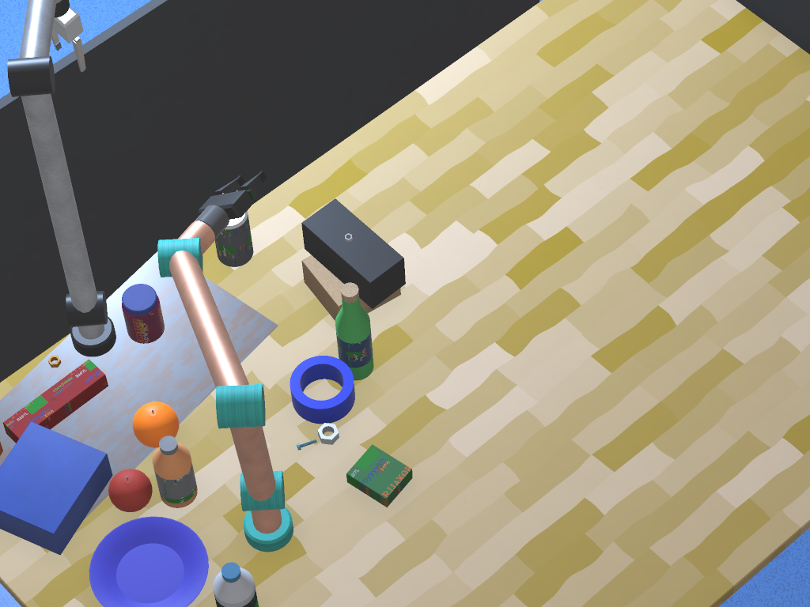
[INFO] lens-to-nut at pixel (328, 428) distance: 403 centimeters
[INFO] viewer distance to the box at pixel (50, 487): 390 centimeters
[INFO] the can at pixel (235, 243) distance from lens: 418 centimeters
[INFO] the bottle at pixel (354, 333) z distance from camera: 398 centimeters
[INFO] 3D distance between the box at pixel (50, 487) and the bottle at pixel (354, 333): 57 centimeters
